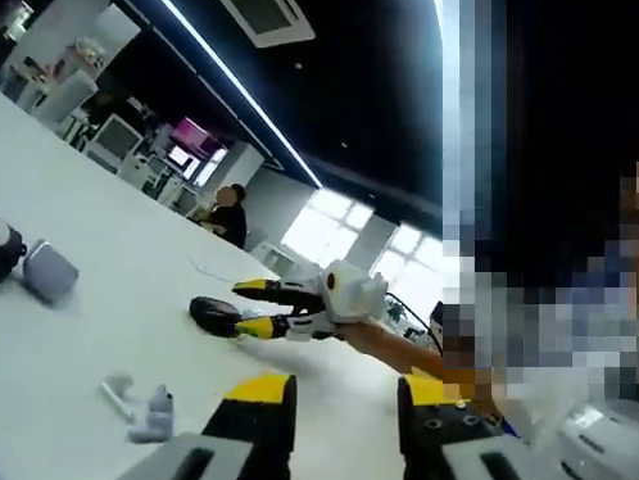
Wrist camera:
Between the surface at (344, 230) and the surface at (344, 274), which is further from where the shot was taken? Answer in a sentence.
Answer: Of the two, the surface at (344, 274) and the surface at (344, 230), the farther is the surface at (344, 230).
Guess how far the surface at (157, 263) is from the lens. Answer in a sentence.
Answer: The distance from the camera to the surface at (157, 263) is 35.4 centimetres.
Is the surface at (288, 25) less than 100 centimetres from the camera? (Y/N)
Answer: N
farther from camera: the surface at (372, 75) than the surface at (189, 230)? (Y/N)
Answer: Y
Along the viewing direction, how far away is the surface at (178, 357)? Answer in a sentence.
Answer: Relative to the camera, the surface at (178, 357) sits at a depth of 19.0 centimetres.
Any idea how far the surface at (344, 274) is from the surface at (344, 230)? Answer in a sentence.
Answer: Taking depth into account, the surface at (344, 274) and the surface at (344, 230) are 497.9 centimetres apart.
From the surface at (157, 263), how far is the surface at (288, 25)? Answer in a sentence.
Answer: The vector from the surface at (157, 263) to the surface at (288, 25) has a length of 241.9 centimetres.
